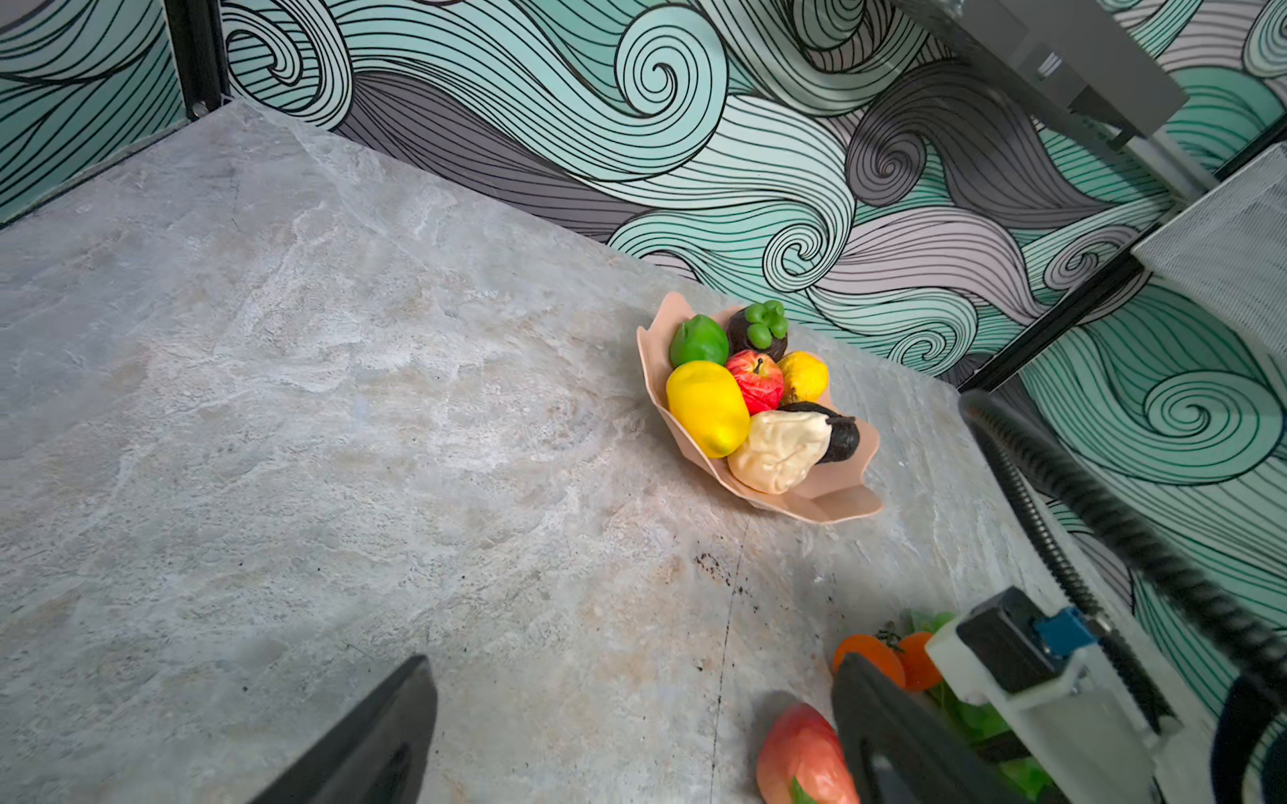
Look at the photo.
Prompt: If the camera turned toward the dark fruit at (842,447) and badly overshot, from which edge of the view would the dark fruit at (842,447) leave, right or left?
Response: left

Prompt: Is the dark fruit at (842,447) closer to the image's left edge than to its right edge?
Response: no

